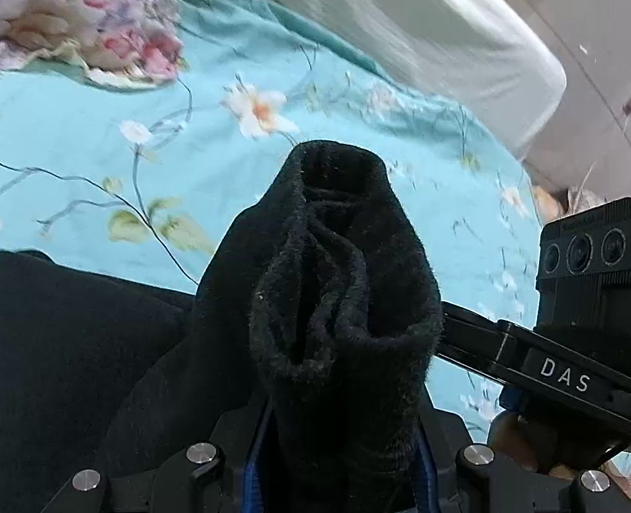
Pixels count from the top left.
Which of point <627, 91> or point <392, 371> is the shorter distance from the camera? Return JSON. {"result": "point <392, 371>"}
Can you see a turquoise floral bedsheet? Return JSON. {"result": true}
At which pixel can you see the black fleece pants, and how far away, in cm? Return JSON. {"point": [49, 359], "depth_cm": 16.4}
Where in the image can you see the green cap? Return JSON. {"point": null}
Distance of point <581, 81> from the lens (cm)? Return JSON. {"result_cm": 107.2}
